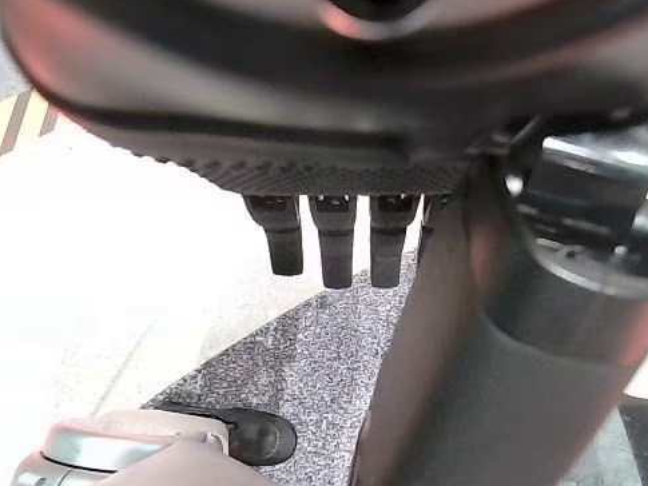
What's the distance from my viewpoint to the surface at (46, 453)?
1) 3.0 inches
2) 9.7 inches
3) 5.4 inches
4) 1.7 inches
2) 9.7 inches

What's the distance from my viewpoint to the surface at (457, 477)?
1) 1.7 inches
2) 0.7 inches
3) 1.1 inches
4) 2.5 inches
4) 2.5 inches

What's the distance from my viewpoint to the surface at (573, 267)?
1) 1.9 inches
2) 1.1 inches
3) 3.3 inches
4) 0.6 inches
1) 1.9 inches

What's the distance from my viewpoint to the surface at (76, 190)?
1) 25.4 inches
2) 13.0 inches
1) 25.4 inches

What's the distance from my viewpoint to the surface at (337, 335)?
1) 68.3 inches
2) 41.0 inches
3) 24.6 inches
3) 24.6 inches

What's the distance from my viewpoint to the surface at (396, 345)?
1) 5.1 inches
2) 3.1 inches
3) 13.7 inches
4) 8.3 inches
2) 3.1 inches

